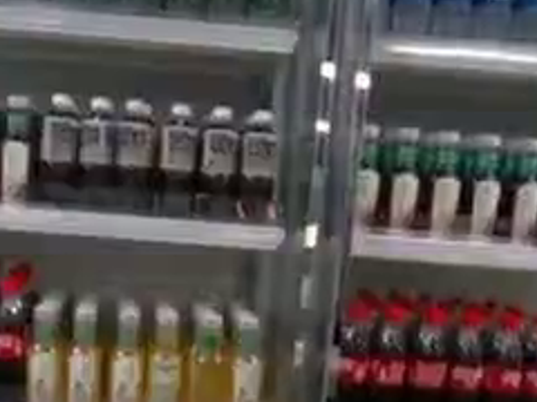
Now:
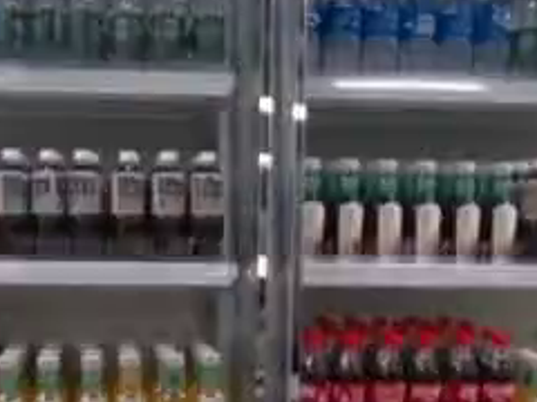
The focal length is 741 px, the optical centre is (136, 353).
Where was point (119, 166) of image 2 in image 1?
[171, 120]
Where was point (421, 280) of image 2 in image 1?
[473, 259]
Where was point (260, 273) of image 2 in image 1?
[308, 240]
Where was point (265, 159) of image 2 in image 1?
[322, 123]
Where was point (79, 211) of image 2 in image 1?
[127, 163]
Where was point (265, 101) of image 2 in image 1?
[327, 62]
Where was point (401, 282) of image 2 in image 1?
[452, 260]
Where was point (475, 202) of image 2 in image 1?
out of view
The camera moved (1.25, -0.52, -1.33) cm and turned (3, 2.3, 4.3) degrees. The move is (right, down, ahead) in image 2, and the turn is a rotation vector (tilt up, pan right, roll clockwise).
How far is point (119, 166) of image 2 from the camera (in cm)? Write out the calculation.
Same point in image 1: (171, 120)
Lens distortion: small
With the camera's turn undone = (171, 120) rotated by (-3, -2.3, -4.3) degrees = (125, 161)
Parallax in x = 125 − 119 = 6 px, too small to triangulate
Depth ≈ 135.1 cm
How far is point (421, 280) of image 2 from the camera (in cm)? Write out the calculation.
Same point in image 1: (473, 259)
Lens distortion: small
With the camera's turn undone = (473, 259) rotated by (-3, -2.3, -4.3) degrees = (430, 276)
Parallax in x = 430 − 421 = 9 px, too small to triangulate
Depth ≈ 135.0 cm
